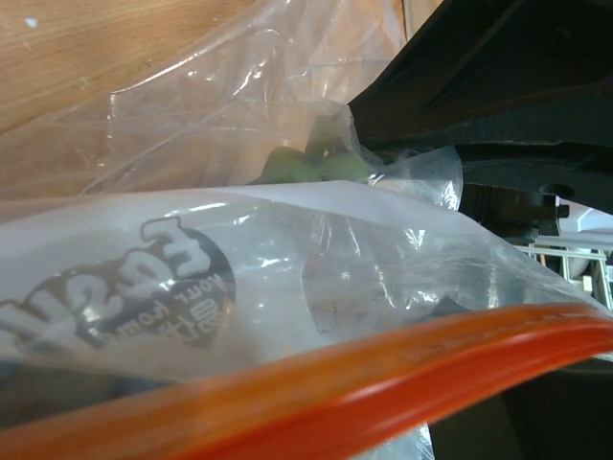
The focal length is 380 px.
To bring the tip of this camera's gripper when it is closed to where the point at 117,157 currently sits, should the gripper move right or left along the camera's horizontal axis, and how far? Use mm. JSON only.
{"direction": "left", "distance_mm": 57}

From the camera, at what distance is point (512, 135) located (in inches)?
4.19

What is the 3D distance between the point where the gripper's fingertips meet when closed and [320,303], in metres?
0.055

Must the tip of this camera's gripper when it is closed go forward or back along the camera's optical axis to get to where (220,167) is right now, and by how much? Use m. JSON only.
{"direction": "back", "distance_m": 0.024}

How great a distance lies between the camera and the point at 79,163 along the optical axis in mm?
100

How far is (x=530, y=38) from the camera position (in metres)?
0.114

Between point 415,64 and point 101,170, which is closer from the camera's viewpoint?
point 101,170

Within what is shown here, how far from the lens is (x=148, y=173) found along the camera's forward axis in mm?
115

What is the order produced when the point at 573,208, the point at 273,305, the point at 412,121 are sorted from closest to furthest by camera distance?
the point at 273,305 < the point at 412,121 < the point at 573,208

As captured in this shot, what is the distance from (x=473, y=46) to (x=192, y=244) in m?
0.102

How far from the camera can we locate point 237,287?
0.281 ft

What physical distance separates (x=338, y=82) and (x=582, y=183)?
14.3cm

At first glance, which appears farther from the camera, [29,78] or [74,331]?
[29,78]

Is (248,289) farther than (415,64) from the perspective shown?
No

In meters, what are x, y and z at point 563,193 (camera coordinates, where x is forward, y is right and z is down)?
(0.119, 0.081, -0.013)

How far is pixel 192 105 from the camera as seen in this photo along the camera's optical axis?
0.131 metres

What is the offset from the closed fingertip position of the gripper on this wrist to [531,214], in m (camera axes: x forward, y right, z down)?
(0.219, 0.218, -0.038)

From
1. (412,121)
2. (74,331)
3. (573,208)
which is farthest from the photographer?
(573,208)

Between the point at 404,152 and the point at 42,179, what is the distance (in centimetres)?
10.5

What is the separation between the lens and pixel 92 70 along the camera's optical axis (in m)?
0.101

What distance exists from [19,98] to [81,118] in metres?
0.014

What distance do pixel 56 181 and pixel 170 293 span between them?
0.156ft

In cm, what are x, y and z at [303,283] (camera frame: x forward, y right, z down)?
(9.4, -0.2, 1.2)

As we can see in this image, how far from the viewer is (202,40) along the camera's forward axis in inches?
5.29

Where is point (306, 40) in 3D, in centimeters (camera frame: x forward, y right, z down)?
(19.3, -0.3, -10.0)

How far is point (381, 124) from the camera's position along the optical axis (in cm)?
12.7

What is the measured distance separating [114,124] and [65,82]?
0.016 metres
